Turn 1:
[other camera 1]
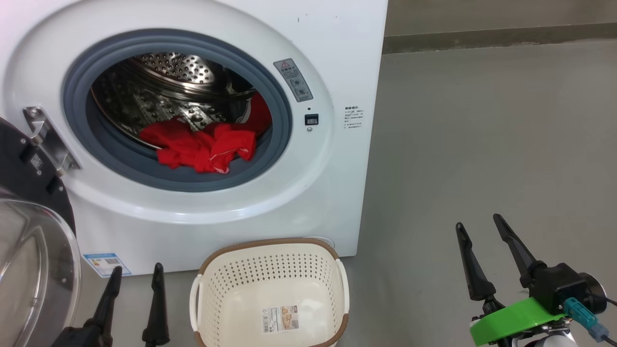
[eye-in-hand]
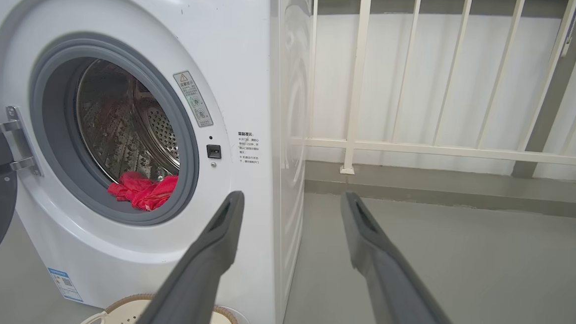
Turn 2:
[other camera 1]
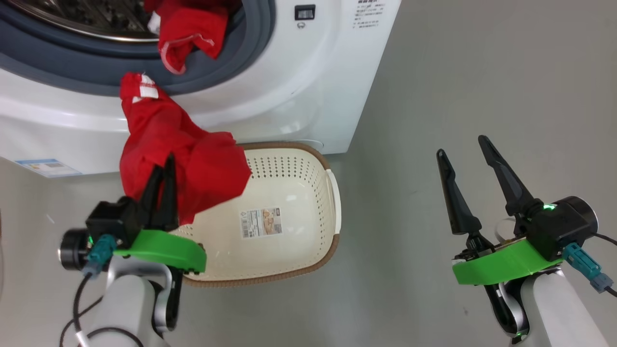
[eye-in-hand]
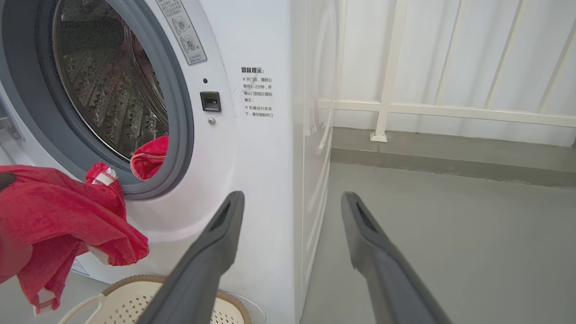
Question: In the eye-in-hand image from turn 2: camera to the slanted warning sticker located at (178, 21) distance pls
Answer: 0.241 m

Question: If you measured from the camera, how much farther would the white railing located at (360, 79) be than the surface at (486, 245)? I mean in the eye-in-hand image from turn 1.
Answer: 0.253 m

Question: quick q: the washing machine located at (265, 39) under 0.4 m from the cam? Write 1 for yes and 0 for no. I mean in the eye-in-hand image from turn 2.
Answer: 1

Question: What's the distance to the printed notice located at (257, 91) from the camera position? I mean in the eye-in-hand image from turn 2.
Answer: 0.232 m

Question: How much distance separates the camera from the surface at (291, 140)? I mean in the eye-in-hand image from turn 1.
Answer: 0.478 m

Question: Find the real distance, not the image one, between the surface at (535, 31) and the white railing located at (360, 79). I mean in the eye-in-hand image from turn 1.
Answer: 0.746 m

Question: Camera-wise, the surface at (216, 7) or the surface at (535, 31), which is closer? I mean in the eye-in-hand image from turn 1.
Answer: The surface at (216, 7)

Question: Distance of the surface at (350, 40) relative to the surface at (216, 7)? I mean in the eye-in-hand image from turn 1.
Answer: 0.992 m

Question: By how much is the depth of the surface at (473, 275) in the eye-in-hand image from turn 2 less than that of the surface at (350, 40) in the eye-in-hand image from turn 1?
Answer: 0.561 m

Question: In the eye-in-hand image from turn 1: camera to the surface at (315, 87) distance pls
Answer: 1.217 m

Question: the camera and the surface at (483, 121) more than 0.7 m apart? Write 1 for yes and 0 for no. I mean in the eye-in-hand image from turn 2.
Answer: 1

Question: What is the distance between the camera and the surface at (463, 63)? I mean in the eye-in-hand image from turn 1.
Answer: 1.084 m

